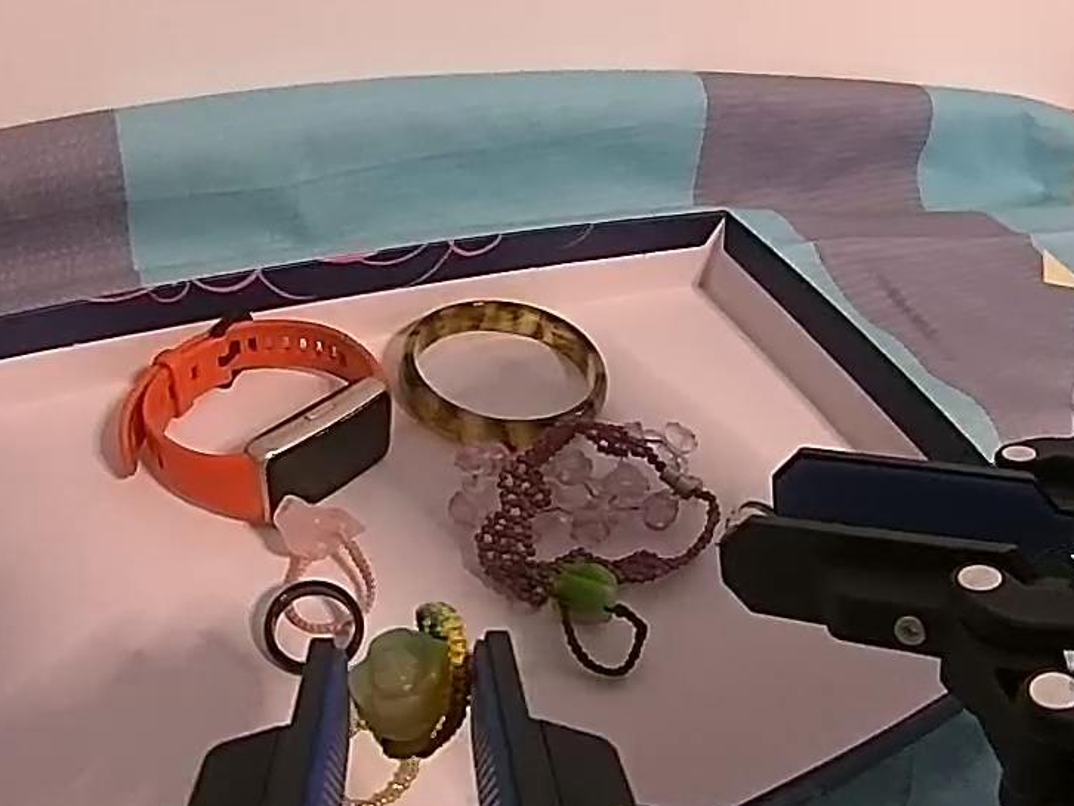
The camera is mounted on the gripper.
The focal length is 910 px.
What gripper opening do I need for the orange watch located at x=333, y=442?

7.0 centimetres

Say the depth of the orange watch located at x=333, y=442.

22.3 centimetres

